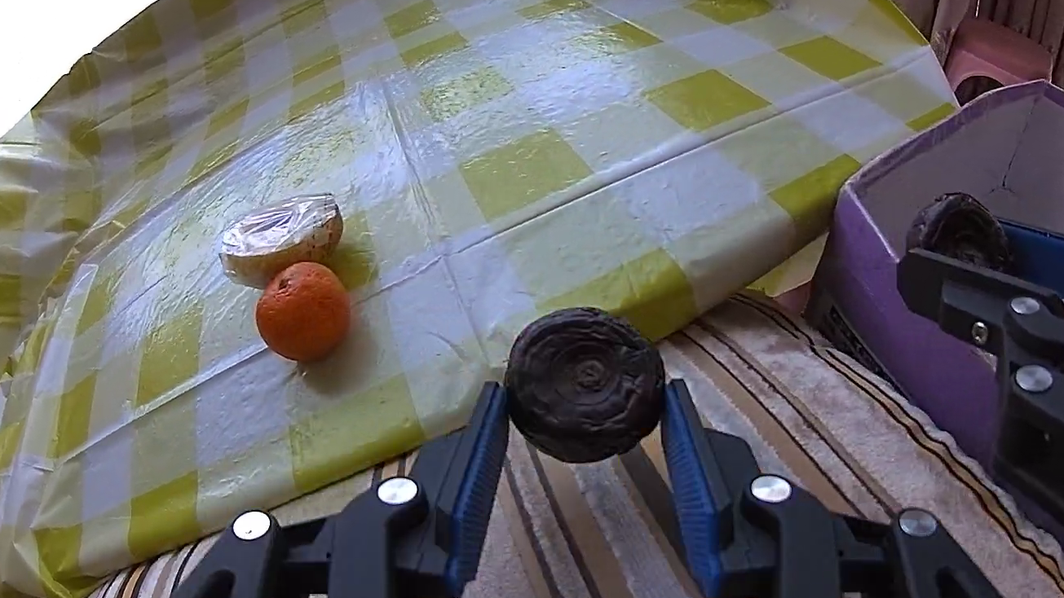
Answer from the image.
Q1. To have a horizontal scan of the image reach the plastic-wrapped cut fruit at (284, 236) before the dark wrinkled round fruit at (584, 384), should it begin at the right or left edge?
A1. left

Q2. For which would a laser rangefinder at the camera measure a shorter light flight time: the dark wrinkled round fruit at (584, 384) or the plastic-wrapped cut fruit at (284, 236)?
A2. the dark wrinkled round fruit

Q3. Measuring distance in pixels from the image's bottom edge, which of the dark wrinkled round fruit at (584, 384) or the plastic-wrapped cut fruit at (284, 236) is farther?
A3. the plastic-wrapped cut fruit

